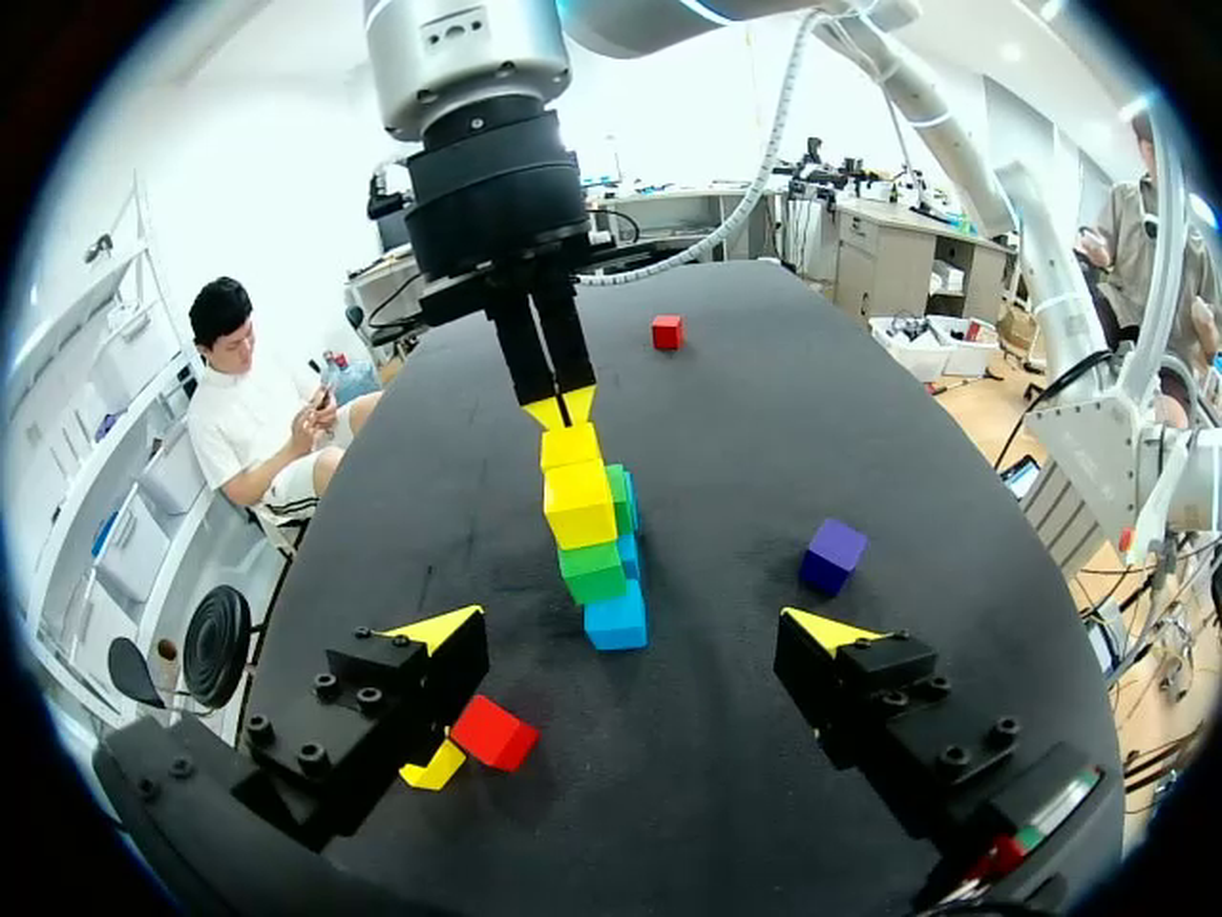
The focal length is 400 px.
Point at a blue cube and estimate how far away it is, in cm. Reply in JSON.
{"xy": [617, 619], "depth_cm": 20.3}
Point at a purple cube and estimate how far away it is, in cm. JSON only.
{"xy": [837, 545], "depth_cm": 21.5}
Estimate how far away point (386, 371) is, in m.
2.294
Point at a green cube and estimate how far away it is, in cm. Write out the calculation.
Position in the image: (596, 577)
Edges: (566, 578), (622, 567)
Size in the image = sqrt((622 - 566)^2 + (578 - 567)^2) = 57 px
True size ≈ 2.9 cm
Distance from the camera = focal length * true size / size in the image = 400 * 2.9 / 57 = 20.4 cm
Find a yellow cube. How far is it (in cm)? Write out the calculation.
Position in the image: (579, 507)
Edges: (571, 464), (586, 547)
Size in the image = sqrt((586 - 571)^2 + (547 - 464)^2) = 84 px
True size ≈ 4.2 cm
Distance from the camera = focal length * true size / size in the image = 400 * 4.2 / 84 = 20.0 cm
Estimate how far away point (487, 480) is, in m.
0.341
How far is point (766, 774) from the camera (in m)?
0.153
